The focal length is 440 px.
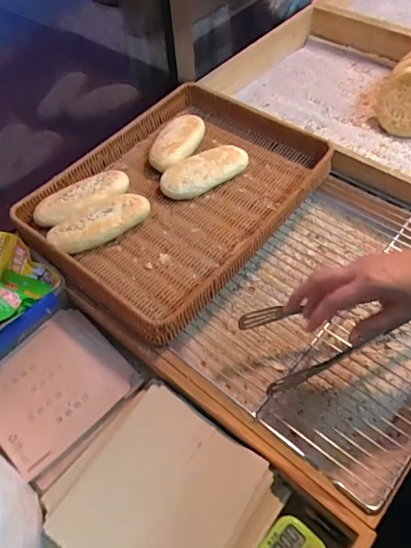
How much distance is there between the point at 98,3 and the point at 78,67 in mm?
682

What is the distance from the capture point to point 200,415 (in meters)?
0.51

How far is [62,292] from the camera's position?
0.59 metres

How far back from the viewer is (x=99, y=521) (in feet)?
1.48

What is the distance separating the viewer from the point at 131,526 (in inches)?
17.72

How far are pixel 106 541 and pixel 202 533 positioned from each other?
9.6 centimetres

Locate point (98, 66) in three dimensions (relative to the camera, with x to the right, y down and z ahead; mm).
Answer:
(-233, -454, 961)

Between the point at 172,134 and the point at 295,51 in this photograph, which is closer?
the point at 172,134

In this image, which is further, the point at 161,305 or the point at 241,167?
the point at 241,167

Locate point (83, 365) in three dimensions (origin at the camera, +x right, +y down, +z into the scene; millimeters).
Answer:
(-155, 115, 556)

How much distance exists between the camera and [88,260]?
0.62 metres

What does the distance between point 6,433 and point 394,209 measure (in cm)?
60.6

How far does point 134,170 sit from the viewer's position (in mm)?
742

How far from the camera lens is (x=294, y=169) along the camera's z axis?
2.320ft

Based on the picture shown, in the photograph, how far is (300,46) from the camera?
3.307 ft

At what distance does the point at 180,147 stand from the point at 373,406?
47.1 centimetres

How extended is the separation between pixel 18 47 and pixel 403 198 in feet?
3.02

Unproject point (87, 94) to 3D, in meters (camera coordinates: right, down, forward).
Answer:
(-0.217, -0.331, 0.810)

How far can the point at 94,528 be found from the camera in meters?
0.45

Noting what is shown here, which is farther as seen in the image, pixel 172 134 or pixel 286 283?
pixel 172 134

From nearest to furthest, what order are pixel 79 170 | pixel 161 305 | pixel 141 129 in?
pixel 161 305
pixel 79 170
pixel 141 129

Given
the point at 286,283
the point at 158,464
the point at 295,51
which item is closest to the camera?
the point at 158,464

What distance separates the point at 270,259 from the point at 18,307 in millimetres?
355
